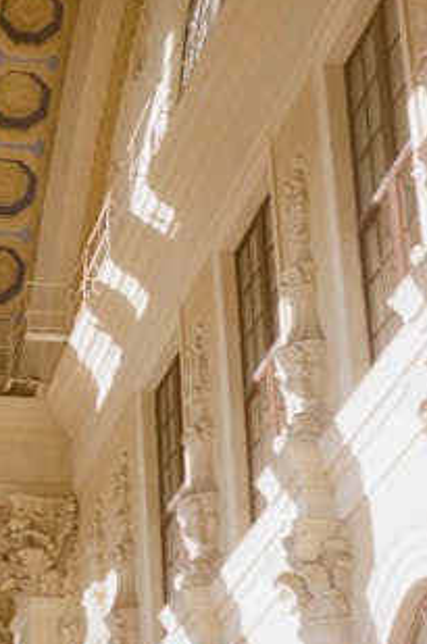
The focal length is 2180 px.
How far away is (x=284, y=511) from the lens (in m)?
13.9

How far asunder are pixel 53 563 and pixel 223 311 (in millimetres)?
5456

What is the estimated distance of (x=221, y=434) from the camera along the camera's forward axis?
15751 millimetres

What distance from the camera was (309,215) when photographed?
1409 centimetres

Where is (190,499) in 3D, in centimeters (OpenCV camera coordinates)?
(-16, 127, 1569)

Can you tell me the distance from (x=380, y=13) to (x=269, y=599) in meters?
3.92

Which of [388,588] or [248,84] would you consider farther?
[248,84]

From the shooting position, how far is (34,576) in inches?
812

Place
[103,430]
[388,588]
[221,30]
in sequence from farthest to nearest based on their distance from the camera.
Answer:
1. [103,430]
2. [221,30]
3. [388,588]

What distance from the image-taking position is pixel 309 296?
13794 millimetres

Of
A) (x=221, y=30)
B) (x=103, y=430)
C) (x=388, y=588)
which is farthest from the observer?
(x=103, y=430)

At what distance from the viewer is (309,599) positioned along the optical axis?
13031 millimetres

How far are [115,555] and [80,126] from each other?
461 centimetres

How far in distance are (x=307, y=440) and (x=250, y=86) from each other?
2.97m

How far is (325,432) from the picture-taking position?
1337 centimetres

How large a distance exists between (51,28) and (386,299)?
28.8 ft

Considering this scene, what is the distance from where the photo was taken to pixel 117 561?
1830 centimetres

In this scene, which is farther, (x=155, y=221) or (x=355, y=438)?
(x=155, y=221)

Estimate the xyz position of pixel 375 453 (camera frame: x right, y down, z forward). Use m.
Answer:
(0.94, 0.76, 12.68)

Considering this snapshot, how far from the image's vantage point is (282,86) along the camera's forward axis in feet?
48.5

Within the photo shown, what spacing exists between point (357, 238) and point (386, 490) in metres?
1.73

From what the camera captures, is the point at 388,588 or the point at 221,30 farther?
the point at 221,30

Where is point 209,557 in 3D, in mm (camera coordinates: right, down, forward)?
(-30, 1677, 15578)
